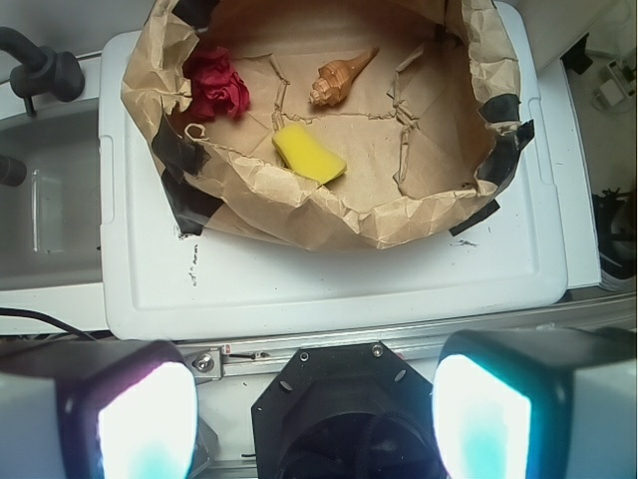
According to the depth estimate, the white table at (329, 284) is 28 centimeters from the camera.
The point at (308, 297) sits 28 centimeters from the camera.
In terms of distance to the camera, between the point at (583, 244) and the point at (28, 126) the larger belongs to the point at (28, 126).
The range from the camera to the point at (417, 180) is 28 centimeters.
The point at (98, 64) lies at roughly 32 centimeters from the camera.
